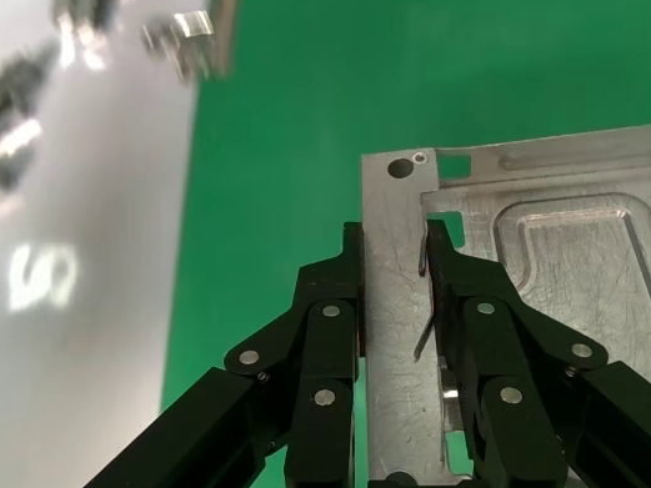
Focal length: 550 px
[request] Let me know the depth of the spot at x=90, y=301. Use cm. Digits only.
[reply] 40.5
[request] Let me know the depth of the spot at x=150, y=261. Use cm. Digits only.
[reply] 39.3
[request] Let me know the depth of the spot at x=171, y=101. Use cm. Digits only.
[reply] 44.9
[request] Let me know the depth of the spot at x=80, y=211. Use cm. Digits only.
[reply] 44.5
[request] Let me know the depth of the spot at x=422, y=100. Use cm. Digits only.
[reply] 26.7
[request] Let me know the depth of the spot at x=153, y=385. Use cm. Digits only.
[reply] 35.6
